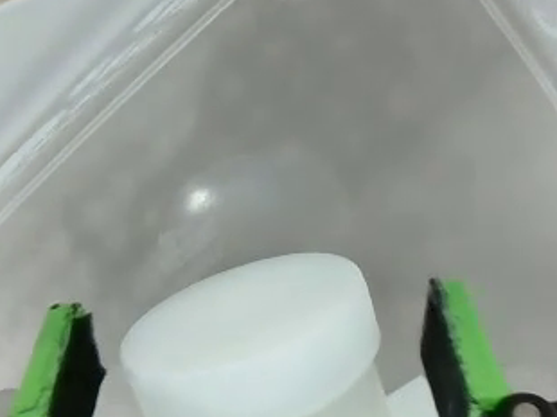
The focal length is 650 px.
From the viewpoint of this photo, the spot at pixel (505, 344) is 176 millimeters away.
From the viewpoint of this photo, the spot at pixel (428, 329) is 137 millimeters away.
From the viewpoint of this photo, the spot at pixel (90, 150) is 147 millimeters away.
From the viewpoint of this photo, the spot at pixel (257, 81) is 142 millimeters away.
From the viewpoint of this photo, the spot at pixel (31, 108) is 72 millimeters away.
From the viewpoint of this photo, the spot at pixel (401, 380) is 179 millimeters away.
